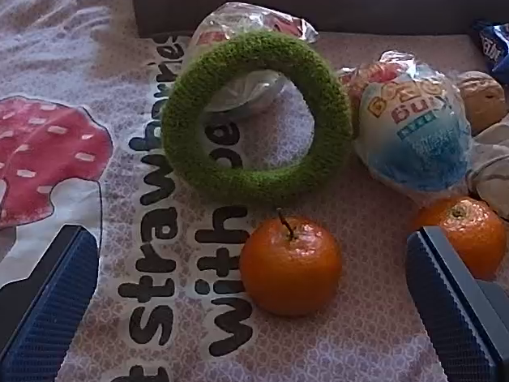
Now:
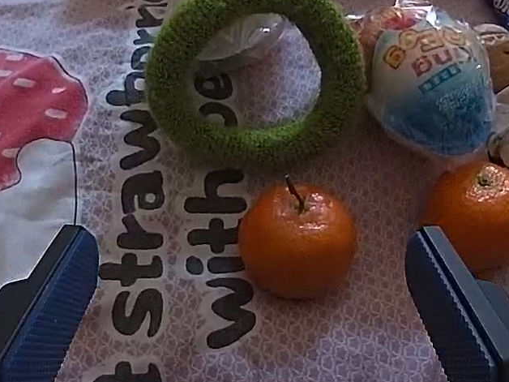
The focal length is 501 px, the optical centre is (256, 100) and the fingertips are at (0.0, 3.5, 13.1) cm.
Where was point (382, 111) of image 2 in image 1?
[368, 154]
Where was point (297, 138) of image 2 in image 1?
[291, 178]
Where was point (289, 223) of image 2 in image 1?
[280, 249]
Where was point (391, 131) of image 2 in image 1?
[375, 172]
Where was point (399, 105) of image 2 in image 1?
[381, 149]
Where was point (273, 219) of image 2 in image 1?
[267, 246]
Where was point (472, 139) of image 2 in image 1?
[446, 177]
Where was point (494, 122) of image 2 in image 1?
[471, 161]
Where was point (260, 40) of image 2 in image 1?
[262, 93]
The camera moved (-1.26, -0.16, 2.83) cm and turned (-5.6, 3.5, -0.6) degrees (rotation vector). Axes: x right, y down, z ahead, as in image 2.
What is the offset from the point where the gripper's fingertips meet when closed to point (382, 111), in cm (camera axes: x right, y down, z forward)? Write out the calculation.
Same point in image 1: (368, 154)
Lens distortion: small
With the camera's turn undone = (368, 154) rotated by (5.6, -3.5, 0.6) degrees = (335, 105)
Disparity in x = 335 - 382 = -47 px
Pixels from centre = 335 - 256 = 79 px
Depth = (focal length · move right - pixels from centre · move ahead) / disparity = (501 · (-1.26) - 79 · 2.83) / (-47) = (-631.26 - 223.57) / (-47) = -854.83 / (-47) = 18.2 cm
Right of the camera = (x - centre x) · depth / focal length = (382 - 256) · 18.2 / 501 = 4.6 cm
Down from the camera = (y - centre y) · depth / focal length = (111 - 100) · 18.2 / 501 = 0.4 cm
From the fingertips = (right, down, depth) - fingertips = (4.6, 0.4, 18.2) - (0.0, 3.5, 13.1) = (4.6, -3.1, 5.1) cm
Between the fingers? no
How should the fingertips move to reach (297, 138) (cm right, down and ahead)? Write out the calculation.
Same point in image 1: (291, 178)
Lens distortion: small
With the camera's turn undone = (291, 178) rotated by (5.6, -3.5, 0.6) degrees = (260, 129)
Disparity in x = 260 - 297 = -37 px
Pixels from centre = 260 - 256 = 4 px
Depth = (focal length · move right - pixels from centre · move ahead) / disparity = (501 · (-1.26) - 4 · 2.83) / (-37) = (-631.26 - 11.32) / (-37) = -642.58 / (-37) = 17.4 cm
Right of the camera = (x - centre x) · depth / focal length = (297 - 256) · 17.4 / 501 = 1.4 cm
Down from the camera = (y - centre y) · depth / focal length = (138 - 100) · 17.4 / 501 = 1.3 cm
From the fingertips = (right, down, depth) - fingertips = (1.4, 1.3, 17.4) - (0.0, 3.5, 13.1) = (1.4, -2.2, 4.3) cm
Between the fingers? no
